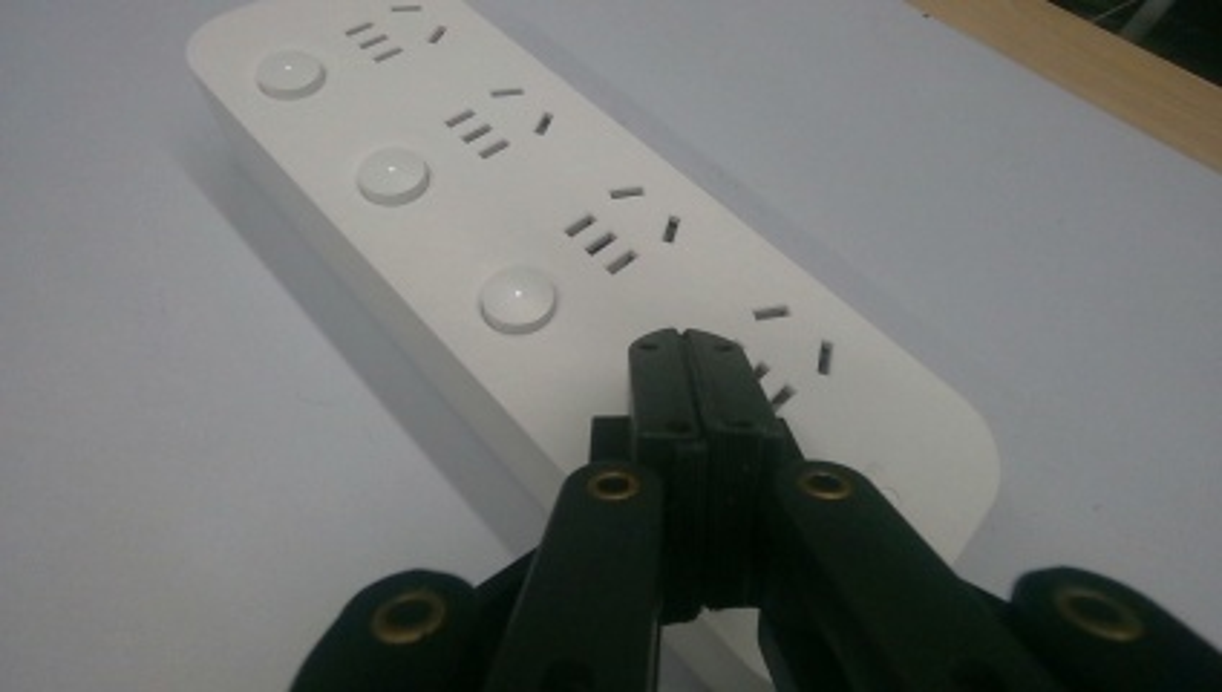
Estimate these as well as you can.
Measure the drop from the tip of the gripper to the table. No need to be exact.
3 cm
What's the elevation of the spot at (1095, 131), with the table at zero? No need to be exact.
0 cm
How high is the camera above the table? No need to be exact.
13 cm
